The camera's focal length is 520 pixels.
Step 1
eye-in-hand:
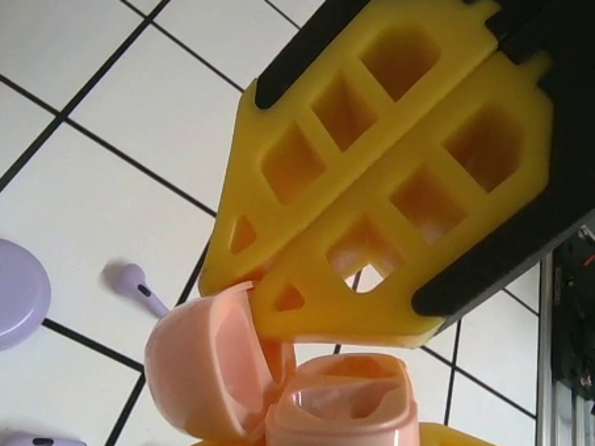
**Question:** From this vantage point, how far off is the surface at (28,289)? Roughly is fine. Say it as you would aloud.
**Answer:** two hundred twenty-five millimetres

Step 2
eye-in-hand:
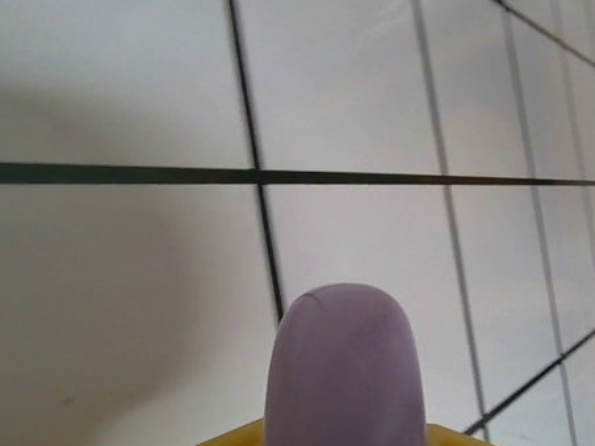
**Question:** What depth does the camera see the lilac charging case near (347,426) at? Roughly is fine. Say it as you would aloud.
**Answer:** fifty-eight millimetres

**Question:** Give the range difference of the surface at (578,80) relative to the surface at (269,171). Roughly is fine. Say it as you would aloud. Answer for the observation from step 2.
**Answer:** two hundred thirty-four millimetres

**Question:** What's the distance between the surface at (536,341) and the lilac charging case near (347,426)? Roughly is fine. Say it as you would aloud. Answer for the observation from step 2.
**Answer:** two hundred twenty-nine millimetres

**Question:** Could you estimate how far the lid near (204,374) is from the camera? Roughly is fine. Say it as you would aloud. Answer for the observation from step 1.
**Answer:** sixty-seven millimetres

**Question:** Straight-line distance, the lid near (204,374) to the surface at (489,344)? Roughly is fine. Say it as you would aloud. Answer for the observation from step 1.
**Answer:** three hundred eighty-two millimetres

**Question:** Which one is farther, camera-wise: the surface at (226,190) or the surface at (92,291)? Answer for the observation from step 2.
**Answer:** the surface at (226,190)

